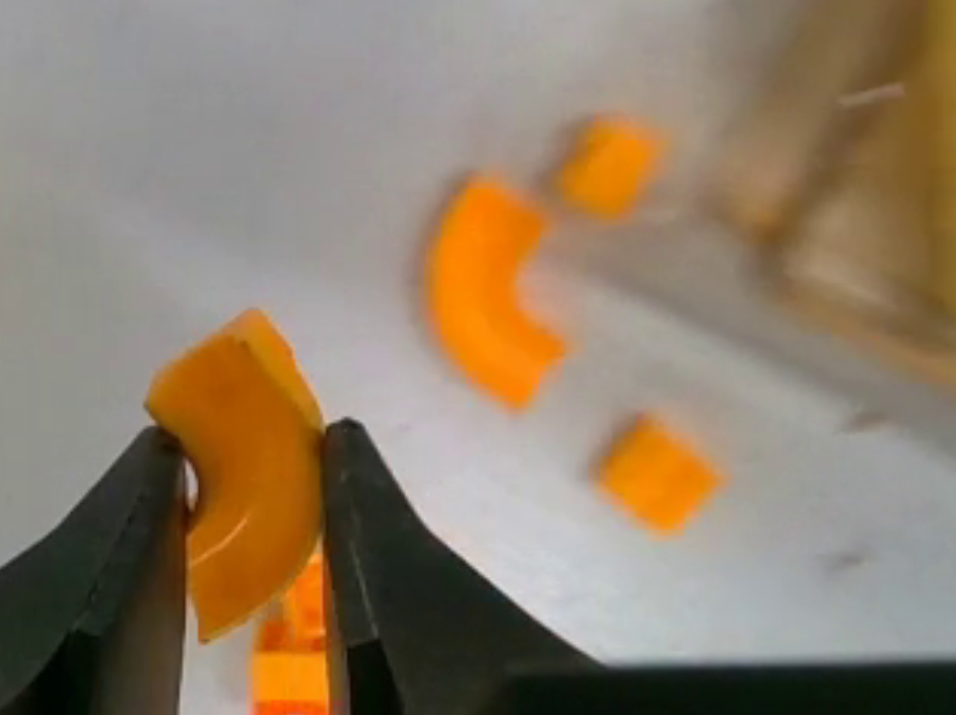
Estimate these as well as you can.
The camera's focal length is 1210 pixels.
Query: So that the arms' paths don't cross, which object should the left-hand arm in the image handle, the curved orange lego @ x=500, y=348 or the orange half-round lego @ x=239, y=406? Answer in JSON.
Result: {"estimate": "the orange half-round lego"}
Query: If a robot correctly reported which side of the orange half-round lego @ x=239, y=406 the curved orange lego @ x=500, y=348 is on, what did it report, left or right? Answer in JSON.
Result: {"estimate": "right"}
